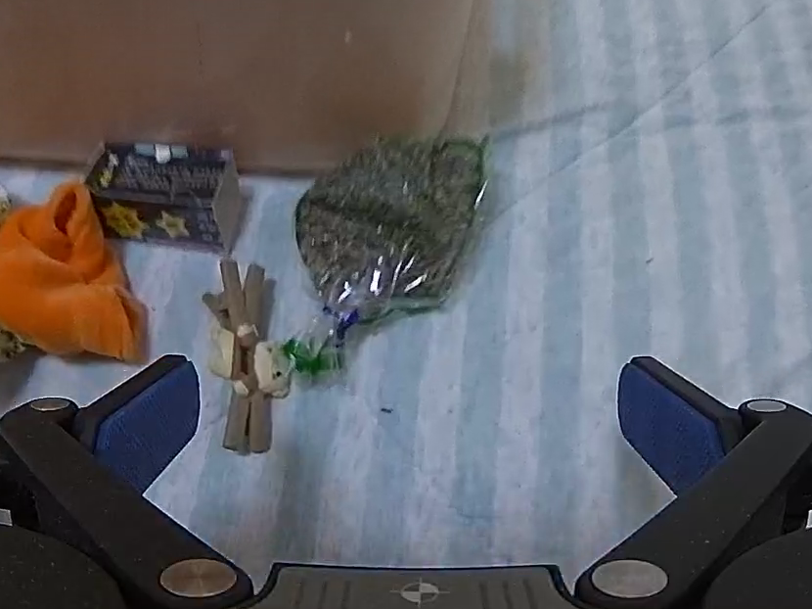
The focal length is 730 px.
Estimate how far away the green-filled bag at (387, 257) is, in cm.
22.1
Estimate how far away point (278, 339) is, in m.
0.218
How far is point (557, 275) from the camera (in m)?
0.233
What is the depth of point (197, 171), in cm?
22.6
